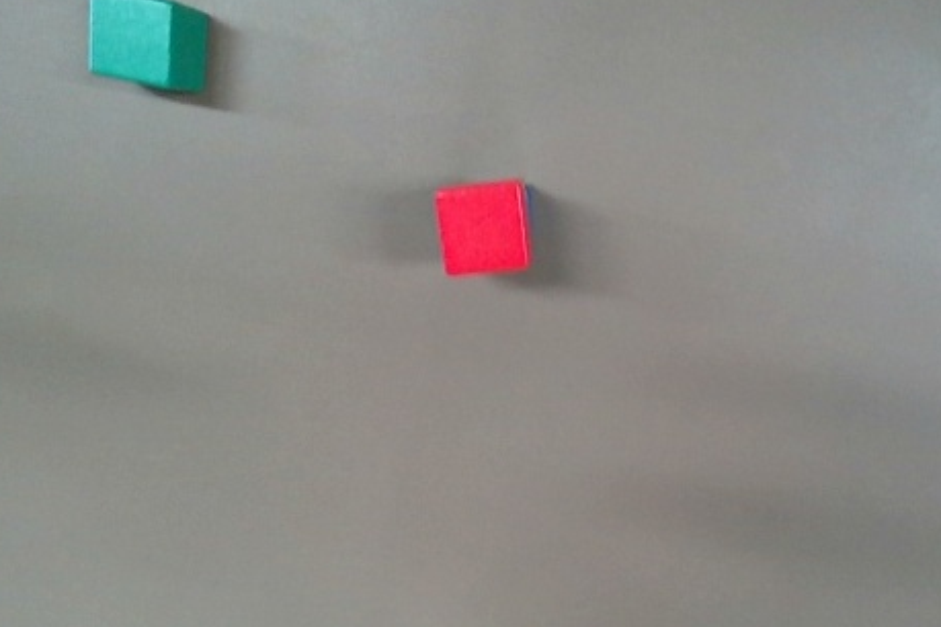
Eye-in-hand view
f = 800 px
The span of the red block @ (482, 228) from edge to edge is 5.3cm.
